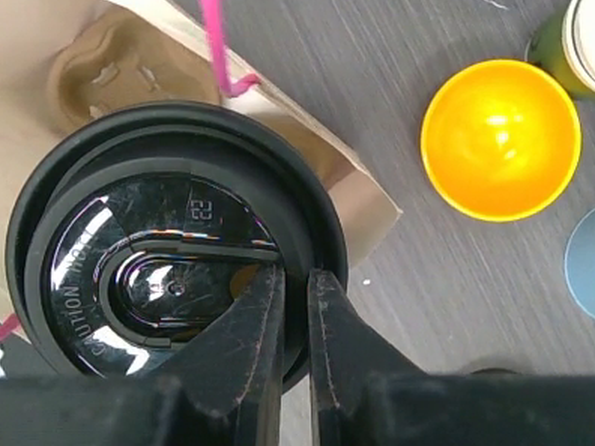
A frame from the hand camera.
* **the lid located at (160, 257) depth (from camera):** 14.4 cm
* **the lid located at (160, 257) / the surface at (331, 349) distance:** 6.8 cm
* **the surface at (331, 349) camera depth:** 8.9 cm
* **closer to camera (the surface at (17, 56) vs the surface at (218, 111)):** The surface at (218, 111)
